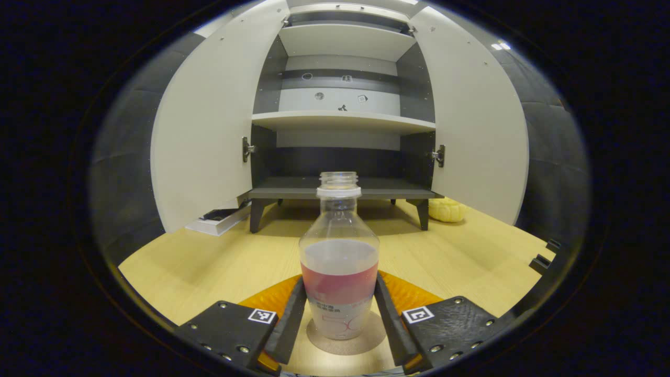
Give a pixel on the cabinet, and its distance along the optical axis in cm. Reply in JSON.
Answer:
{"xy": [293, 188], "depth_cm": 38.8}

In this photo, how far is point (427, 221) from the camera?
0.417 metres

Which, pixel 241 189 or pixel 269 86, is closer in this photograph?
pixel 241 189

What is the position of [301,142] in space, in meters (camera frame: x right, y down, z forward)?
(-0.119, -0.188, 0.545)

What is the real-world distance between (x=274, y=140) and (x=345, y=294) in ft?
1.787

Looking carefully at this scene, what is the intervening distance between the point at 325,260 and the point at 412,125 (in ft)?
1.299

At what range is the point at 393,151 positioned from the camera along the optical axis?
1.859 feet

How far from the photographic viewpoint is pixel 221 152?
0.243 m

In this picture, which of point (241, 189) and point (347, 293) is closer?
point (347, 293)

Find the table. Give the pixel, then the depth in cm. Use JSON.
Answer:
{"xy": [209, 267], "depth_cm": 23.5}

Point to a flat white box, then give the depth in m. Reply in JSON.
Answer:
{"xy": [217, 225], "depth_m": 0.357}

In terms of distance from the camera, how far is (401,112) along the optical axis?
1.904 feet

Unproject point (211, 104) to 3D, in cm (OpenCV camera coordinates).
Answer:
(-20.5, -16.2, 18.2)

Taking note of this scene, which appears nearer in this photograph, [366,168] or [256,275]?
[256,275]

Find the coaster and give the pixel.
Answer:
[361, 343]

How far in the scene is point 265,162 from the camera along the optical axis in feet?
1.502

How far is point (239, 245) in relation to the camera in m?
0.334

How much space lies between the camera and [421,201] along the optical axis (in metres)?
0.411

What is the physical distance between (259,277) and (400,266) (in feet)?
0.884

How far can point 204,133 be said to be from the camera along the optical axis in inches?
7.39

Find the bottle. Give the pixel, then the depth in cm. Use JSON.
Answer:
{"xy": [339, 262], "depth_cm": 9.5}

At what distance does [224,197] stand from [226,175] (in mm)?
48

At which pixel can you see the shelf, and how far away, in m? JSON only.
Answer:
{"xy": [342, 121], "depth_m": 0.370}
